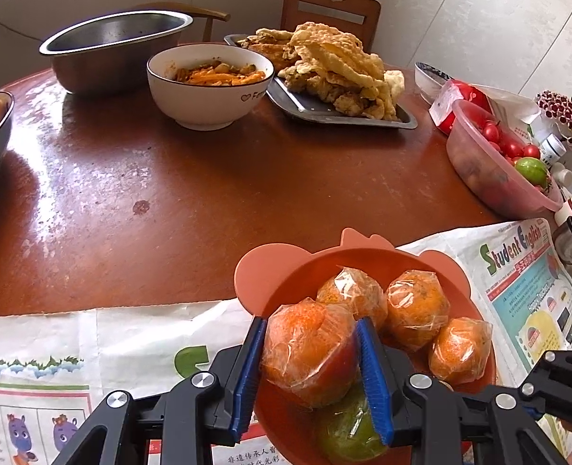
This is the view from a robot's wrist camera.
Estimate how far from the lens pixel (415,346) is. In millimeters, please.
I'd estimate 146 mm.

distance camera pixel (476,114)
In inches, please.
About 14 in.

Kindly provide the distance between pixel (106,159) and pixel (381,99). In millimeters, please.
I get 309 mm.

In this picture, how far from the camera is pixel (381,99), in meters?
Approximately 0.33 m.

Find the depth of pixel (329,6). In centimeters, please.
Somewhere near 82 cm.

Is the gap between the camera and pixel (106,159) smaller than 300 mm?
yes

